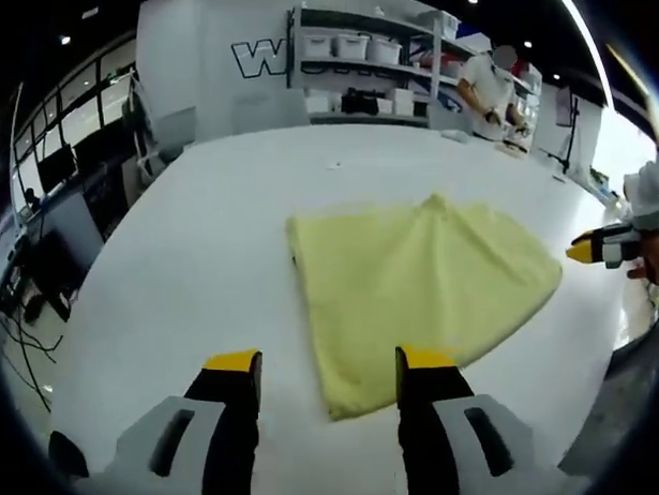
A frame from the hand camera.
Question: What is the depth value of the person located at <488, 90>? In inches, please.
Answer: Somewhere near 38.8 in.

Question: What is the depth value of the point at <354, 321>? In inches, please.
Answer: Somewhere near 6.9 in.

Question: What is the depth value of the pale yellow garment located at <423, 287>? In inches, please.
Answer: Somewhere near 7.9 in.

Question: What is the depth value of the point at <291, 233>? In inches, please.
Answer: Somewhere near 10.3 in.

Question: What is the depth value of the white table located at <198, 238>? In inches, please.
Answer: Somewhere near 10.5 in.

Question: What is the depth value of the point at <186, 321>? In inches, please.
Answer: Somewhere near 6.7 in.

